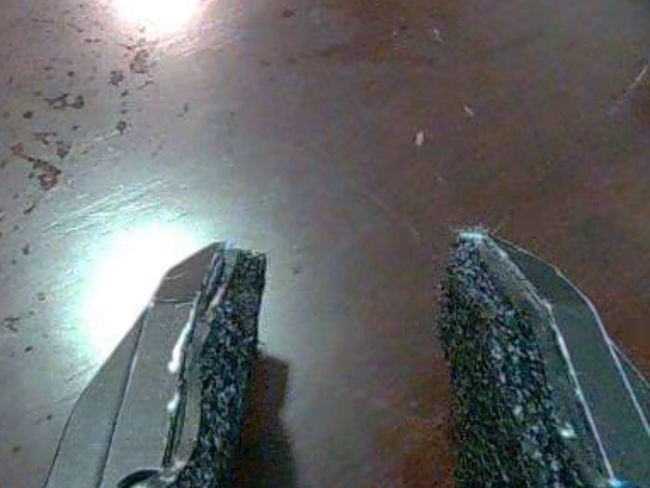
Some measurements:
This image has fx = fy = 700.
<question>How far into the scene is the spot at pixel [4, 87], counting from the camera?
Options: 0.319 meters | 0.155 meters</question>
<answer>0.155 meters</answer>
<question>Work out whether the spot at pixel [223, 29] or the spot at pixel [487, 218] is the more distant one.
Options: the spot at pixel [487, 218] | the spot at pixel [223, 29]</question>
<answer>the spot at pixel [223, 29]</answer>
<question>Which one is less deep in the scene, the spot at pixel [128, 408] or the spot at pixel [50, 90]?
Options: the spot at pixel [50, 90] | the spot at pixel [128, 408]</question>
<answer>the spot at pixel [128, 408]</answer>
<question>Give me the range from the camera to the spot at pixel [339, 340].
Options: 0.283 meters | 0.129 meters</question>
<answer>0.129 meters</answer>
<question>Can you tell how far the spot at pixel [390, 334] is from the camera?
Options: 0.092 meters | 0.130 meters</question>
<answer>0.130 meters</answer>
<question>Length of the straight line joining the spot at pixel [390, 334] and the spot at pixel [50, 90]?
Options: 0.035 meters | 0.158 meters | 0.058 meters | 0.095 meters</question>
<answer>0.095 meters</answer>
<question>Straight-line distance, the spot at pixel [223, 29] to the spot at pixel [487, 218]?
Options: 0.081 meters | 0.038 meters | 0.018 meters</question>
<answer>0.081 meters</answer>
